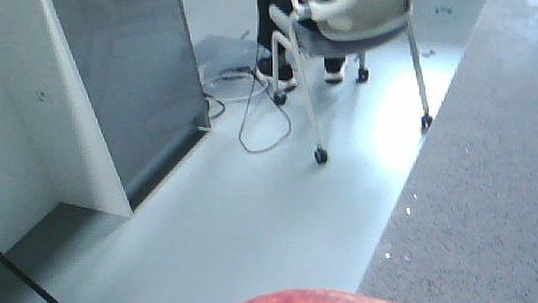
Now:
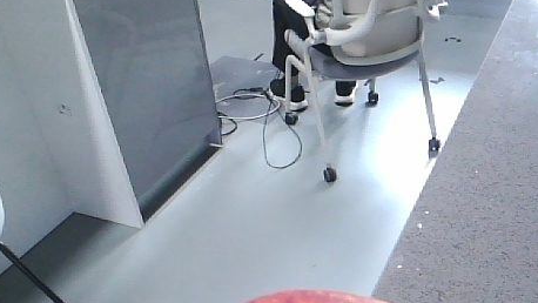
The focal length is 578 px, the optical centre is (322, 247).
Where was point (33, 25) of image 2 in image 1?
[5, 11]
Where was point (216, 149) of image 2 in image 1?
[204, 133]
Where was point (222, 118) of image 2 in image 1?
[209, 99]
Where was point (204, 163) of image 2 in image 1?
[193, 148]
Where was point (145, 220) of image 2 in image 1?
[133, 208]
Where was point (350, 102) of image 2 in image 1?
[340, 79]
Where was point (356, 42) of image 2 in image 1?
[342, 16]
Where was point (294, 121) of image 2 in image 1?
[283, 101]
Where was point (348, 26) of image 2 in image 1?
out of view
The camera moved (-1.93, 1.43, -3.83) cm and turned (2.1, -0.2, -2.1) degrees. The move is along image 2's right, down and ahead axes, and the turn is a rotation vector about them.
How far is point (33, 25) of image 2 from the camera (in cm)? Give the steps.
Match in image 1: (5, 11)
Lens distortion: small
Without the rotation = (5, 11) rotated by (-2.1, 0.2, 2.1) degrees = (20, 25)
Parallax in x = 20 - 33 = -13 px
Pixels from centre = 20 - 322 = -302 px
Depth = (focal length × move right - pixels from centre × move ahead) / parallax = (578 × (-1.93) - (-302) × (-3.83)) / (-13) = (-1115.54 - 1156.66) / (-13) = -2272.2 / (-13) = 174.8 cm
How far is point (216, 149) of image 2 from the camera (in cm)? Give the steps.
Match in image 1: (204, 133)
Lens distortion: small
Without the rotation = (204, 133) rotated by (-2.1, 0.2, 2.1) degrees = (211, 151)
Parallax in x = 211 - 216 = -5 px, too small to triangulate
Depth ≈ 261.6 cm
